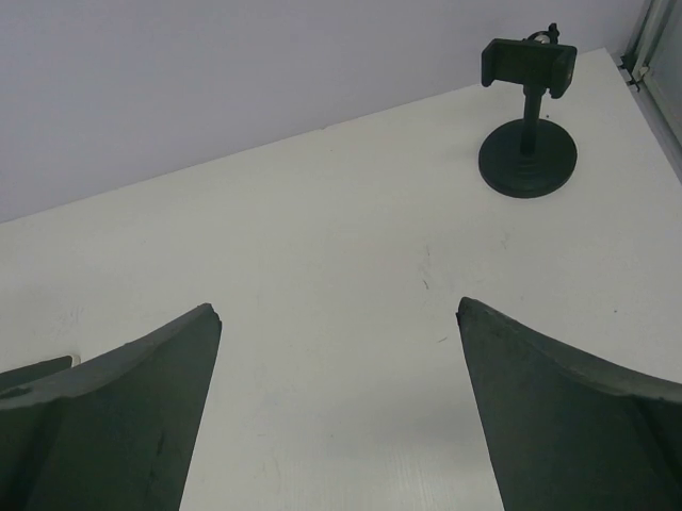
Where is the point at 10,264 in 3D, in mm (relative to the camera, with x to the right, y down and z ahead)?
(-595, 6, 737)

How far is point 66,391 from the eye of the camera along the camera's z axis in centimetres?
7.4

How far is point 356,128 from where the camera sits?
2.053 ft

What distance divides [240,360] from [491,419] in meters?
0.45

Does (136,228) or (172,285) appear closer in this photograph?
(172,285)

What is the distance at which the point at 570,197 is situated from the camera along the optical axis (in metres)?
0.48

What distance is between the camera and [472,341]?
0.14 m

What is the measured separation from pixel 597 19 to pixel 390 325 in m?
0.47

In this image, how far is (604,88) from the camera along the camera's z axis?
0.53 metres

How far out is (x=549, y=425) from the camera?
0.09 meters

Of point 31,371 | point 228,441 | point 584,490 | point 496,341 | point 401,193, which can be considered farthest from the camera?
point 31,371

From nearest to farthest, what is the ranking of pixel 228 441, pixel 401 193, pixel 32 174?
1. pixel 228 441
2. pixel 401 193
3. pixel 32 174

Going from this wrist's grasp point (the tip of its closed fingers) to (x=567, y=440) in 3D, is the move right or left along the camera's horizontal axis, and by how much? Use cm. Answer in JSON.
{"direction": "right", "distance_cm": 4.5}

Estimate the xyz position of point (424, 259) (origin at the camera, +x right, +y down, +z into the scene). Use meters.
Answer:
(0.100, -0.002, 0.505)

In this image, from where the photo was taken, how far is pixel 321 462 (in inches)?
17.46

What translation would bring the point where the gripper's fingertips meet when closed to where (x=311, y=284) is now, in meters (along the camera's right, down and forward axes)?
(-0.038, 0.013, 0.386)

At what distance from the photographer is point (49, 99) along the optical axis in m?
0.56

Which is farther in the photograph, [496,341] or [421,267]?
[421,267]

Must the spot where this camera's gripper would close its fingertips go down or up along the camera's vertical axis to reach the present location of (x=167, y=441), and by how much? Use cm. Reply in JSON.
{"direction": "down", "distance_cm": 2.8}

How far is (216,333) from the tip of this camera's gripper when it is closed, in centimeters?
4.4

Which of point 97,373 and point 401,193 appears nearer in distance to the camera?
point 97,373

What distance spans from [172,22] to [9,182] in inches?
17.70

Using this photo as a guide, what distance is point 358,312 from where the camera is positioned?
50.1cm

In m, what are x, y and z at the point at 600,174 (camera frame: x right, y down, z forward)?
(0.304, -0.103, 0.485)

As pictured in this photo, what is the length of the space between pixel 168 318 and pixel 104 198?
0.30 m

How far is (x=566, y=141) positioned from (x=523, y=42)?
0.647 ft

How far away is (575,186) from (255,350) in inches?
17.14
